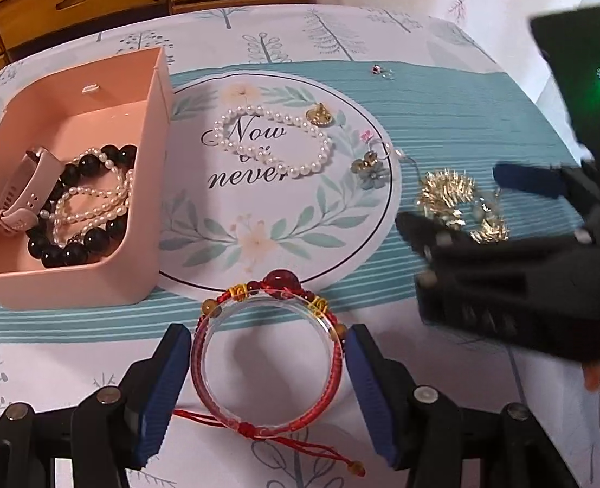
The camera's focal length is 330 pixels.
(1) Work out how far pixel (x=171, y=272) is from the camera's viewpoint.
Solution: 168 millimeters
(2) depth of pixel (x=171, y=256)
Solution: 172 millimeters
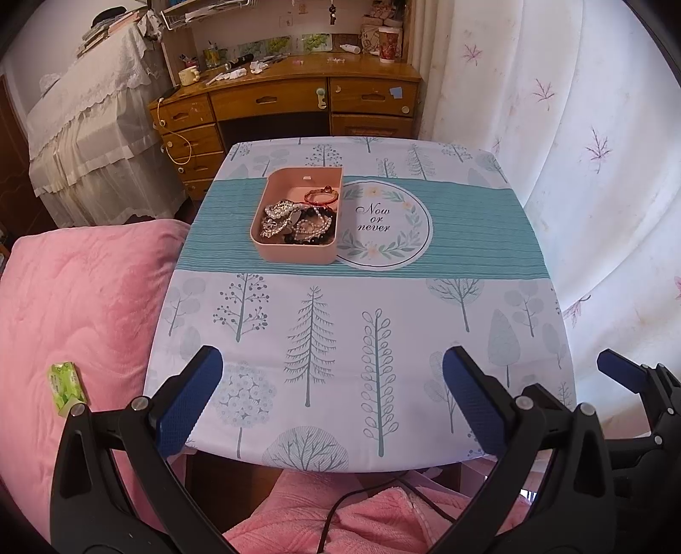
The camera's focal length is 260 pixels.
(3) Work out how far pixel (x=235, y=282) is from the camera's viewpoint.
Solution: 381 millimeters
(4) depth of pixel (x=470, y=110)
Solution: 563 millimeters
